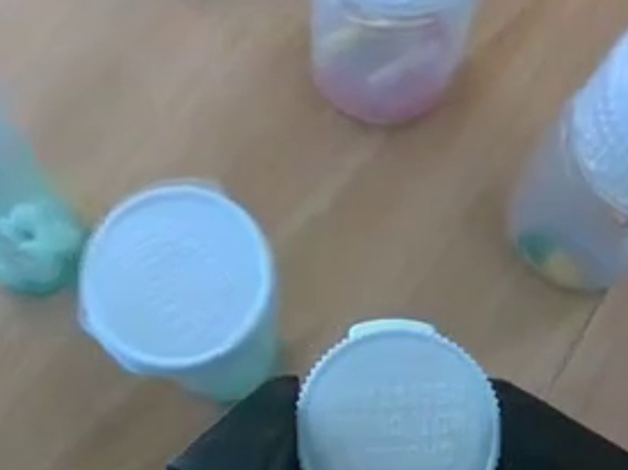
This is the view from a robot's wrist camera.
the point at (x=174, y=448) z-depth: 15.4 cm
lens-to-point at (x=462, y=359) distance: 9.1 cm
foreground pick, the white-capped bottle at (x=396, y=425) vs the point at (x=414, y=149): the white-capped bottle at (x=396, y=425)
